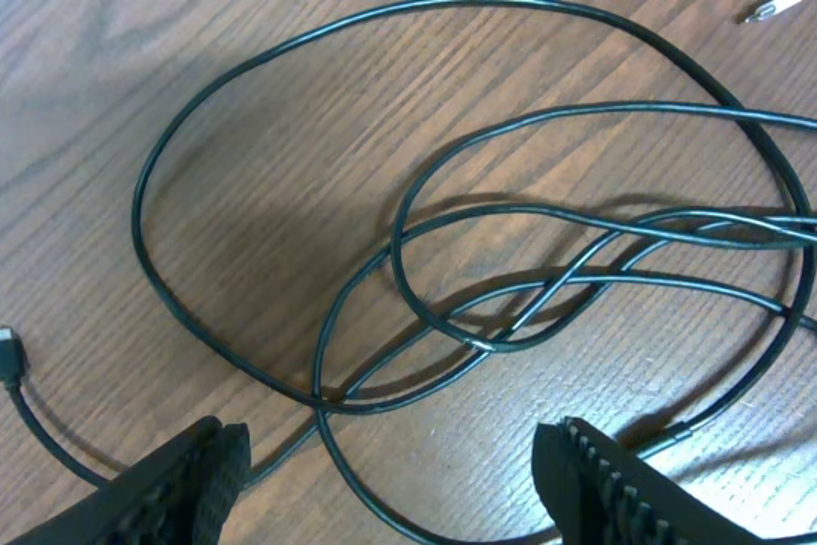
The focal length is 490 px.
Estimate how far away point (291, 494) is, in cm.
21.7
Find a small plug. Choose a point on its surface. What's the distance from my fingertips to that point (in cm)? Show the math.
Where the fingertips would meet: at (387, 447), depth ~ 9.5 cm
Small plug: at (5, 351), depth ~ 24.1 cm
Ahead = object depth - fingertip depth = 24.1 - 9.5 = 14.6 cm
Right of the fingertips ~ -19.1 cm
Down from the fingertips ~ 0.5 cm
Total distance = sqrt(ahead**2 + right**2 + down**2) = sqrt(14.6**2 + (-19.1)**2 + 0.5**2) = 24.0 cm
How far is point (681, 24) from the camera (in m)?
0.225
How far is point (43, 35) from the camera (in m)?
0.276
